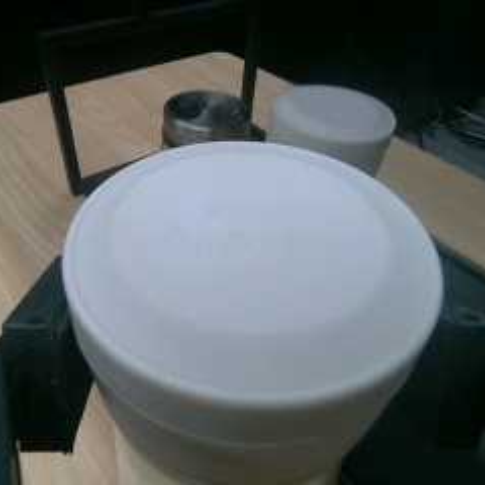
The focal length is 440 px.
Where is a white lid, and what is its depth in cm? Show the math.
Position in the image: (251, 267)
Opposite edges: (67, 291), (441, 291)
Apparent size = 441 - 67 = 374 px
Physical size ≈ 5.4 cm
Depth = focal length × physical size / apparent size = 440 × 5.4 / 374 = 6.4 cm
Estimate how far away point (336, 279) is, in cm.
6.5
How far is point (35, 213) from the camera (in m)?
0.343
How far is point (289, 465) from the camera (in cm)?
6.3
